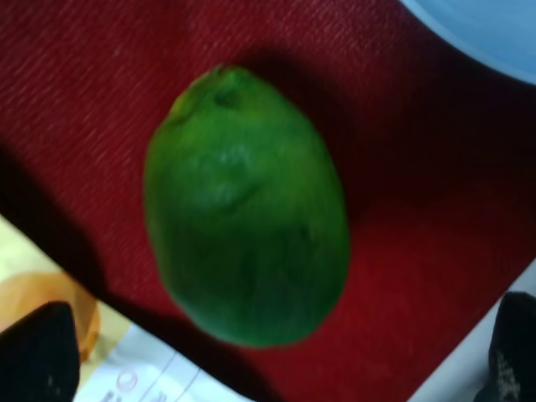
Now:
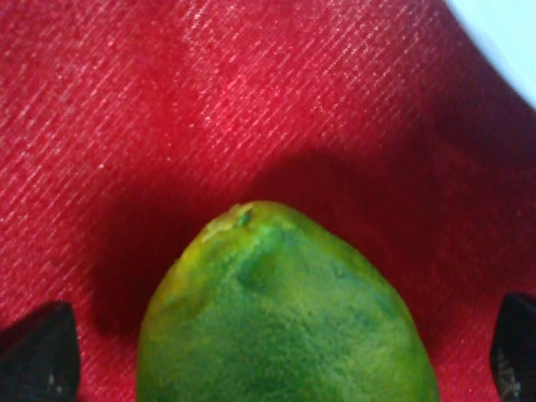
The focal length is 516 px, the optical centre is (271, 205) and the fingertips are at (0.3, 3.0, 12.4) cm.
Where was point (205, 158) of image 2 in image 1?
[190, 53]
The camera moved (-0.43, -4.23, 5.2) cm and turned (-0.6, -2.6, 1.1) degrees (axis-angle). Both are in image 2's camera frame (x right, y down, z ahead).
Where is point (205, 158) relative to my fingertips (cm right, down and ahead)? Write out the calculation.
Match in image 1: (190, 53)
Lens distortion: small
Corrected for the turn = (190, 53) rotated by (0.6, 2.6, -1.1) degrees = (211, 49)
Parallax in y = 49 - 158 = -109 px
Pixels from centre = 49 - 205 = -156 px
Depth = (focal length * move down - pixels from centre * move ahead) / parallax = (516 * (-4.23) - (-156) * 5.2) / (-109) = (-2182.68 - (-811.2)) / (-109) = -1371.48 / (-109) = 12.6 cm
Right of the camera = (x - centre x) * depth / focal length = (205 - 271) * 12.6 / 516 = -1.6 cm
Down from the camera = (y - centre y) * depth / focal length = (158 - 205) * 12.6 / 516 = -1.1 cm
Offset = (right, down, depth) - fingertips = (-1.6, -1.1, 12.6) - (0.3, 3.0, 12.4) = (-1.9, -4.1, 0.2) cm
Between the fingers? no
